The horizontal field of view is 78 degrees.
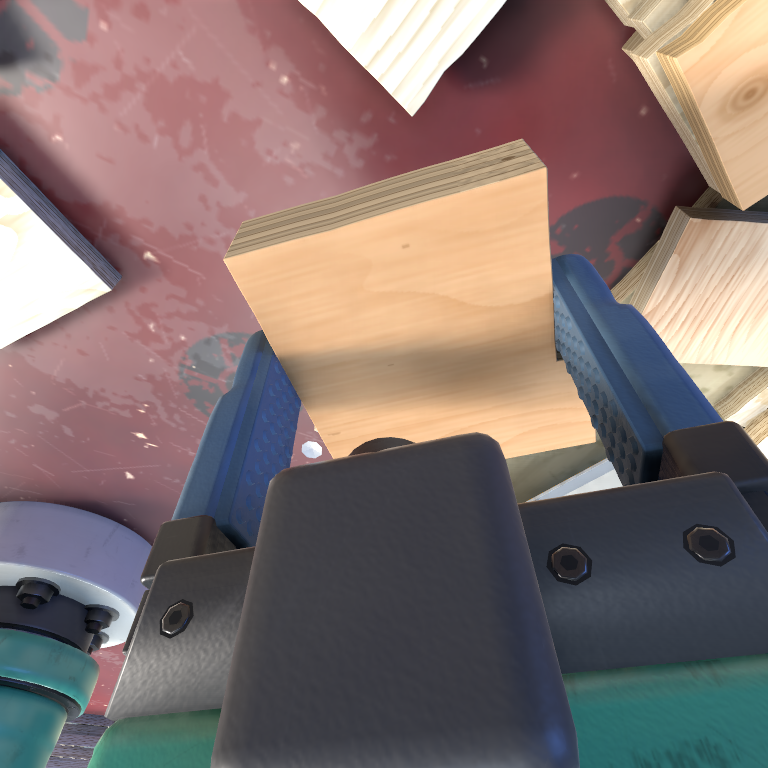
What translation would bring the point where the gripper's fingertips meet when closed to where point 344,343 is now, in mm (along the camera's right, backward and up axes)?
(-17, 12, -7)

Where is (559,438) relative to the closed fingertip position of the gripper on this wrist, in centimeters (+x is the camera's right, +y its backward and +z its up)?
(4.4, -1.2, -3.3)

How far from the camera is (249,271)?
0.334ft

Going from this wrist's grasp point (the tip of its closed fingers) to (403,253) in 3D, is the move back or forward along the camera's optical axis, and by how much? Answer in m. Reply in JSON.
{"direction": "back", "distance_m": 0.027}

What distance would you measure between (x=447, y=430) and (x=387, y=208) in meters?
0.066

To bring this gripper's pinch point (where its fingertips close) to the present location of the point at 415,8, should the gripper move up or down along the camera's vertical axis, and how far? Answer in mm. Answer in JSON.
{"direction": "up", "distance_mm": 89}

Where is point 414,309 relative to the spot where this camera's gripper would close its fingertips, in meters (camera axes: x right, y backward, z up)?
(-0.001, 0.018, 0.000)

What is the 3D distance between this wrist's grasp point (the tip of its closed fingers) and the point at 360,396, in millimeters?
24

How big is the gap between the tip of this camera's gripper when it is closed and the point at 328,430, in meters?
0.039

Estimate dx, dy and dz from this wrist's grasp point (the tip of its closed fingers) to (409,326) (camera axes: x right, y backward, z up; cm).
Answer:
(-0.2, 1.5, -0.3)

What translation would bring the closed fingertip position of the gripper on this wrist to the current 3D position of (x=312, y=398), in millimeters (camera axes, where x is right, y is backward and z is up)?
(-27, 0, -20)

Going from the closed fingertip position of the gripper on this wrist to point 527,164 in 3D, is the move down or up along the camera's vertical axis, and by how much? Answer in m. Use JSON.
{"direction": "up", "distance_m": 0.026}

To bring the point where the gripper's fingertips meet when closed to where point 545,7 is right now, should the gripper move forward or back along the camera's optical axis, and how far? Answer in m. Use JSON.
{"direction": "forward", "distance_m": 0.026}

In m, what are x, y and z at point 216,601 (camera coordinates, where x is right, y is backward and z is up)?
(-0.022, -0.062, -0.028)

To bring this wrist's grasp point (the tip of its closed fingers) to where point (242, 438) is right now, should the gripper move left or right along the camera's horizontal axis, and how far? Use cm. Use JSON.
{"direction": "left", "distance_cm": 3.7}

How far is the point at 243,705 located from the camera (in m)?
0.035

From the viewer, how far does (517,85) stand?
16.7 cm

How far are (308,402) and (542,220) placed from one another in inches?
2.84

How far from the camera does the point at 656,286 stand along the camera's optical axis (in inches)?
7.66

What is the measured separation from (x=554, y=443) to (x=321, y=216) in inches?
3.61
